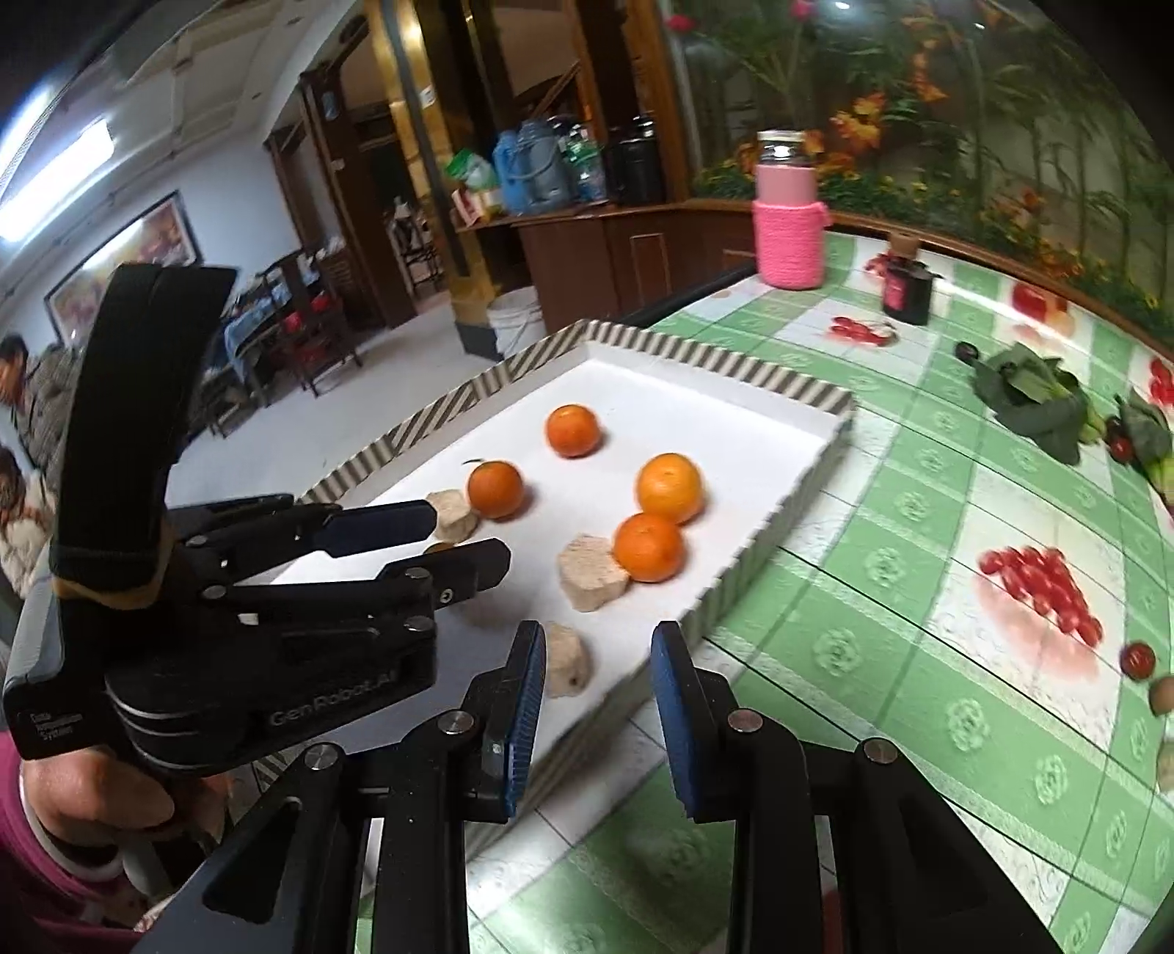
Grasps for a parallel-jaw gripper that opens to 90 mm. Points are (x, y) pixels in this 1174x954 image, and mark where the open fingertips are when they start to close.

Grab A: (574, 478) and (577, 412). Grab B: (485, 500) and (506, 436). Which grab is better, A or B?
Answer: A

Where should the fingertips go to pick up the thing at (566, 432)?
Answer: [[538, 449], [613, 437]]

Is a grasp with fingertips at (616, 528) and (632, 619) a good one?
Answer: Yes

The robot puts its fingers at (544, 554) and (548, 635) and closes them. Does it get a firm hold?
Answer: No

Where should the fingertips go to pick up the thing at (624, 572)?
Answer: [[611, 533], [638, 608]]

